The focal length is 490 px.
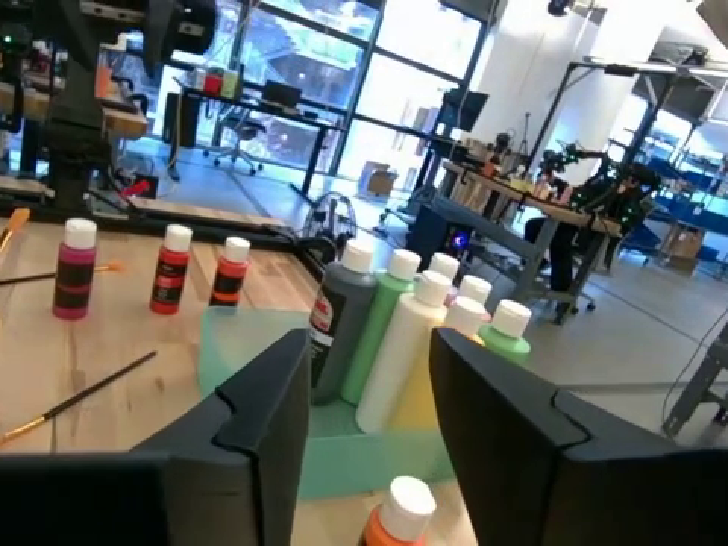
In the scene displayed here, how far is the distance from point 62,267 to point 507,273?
11.264ft

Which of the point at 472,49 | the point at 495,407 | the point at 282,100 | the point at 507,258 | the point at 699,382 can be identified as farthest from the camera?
the point at 472,49

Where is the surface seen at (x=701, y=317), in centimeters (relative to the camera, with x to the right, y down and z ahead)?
(325.8, 43.2, 494.4)

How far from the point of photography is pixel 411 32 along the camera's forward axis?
4885mm

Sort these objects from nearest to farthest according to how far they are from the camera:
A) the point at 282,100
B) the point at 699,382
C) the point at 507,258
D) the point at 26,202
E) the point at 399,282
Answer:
the point at 399,282, the point at 26,202, the point at 699,382, the point at 507,258, the point at 282,100

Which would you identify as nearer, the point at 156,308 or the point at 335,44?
the point at 156,308

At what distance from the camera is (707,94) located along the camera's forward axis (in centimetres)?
524.3

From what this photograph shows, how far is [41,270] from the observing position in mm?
543

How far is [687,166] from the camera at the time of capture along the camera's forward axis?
5360mm

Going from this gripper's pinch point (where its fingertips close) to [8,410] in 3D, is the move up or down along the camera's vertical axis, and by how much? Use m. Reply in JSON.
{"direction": "down", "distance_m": 0.086}

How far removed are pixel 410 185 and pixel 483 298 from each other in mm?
5029

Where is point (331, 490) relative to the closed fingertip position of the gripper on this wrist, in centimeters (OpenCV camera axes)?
(-2.9, 14.9, 26.7)

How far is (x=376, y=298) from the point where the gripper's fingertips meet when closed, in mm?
352

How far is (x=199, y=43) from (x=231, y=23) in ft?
14.672

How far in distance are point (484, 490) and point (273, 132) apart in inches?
199.28

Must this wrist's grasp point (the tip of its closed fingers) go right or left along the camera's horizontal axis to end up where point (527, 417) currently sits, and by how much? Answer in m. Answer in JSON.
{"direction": "right", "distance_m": 0.019}

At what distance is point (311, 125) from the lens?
4.483 m

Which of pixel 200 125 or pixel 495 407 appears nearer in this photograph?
pixel 495 407

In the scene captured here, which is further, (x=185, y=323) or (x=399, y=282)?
(x=185, y=323)

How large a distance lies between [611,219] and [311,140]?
2864mm

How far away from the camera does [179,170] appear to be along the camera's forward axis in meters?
4.130

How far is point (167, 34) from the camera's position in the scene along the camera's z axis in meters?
0.435

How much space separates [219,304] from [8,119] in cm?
130.0

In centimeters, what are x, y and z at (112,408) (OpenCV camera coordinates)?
(-20.6, 11.1, 39.1)

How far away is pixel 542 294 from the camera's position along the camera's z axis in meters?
3.494

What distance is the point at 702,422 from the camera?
2.877 metres

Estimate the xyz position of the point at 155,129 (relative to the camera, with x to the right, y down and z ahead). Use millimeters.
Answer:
(-1878, -1290, 4297)
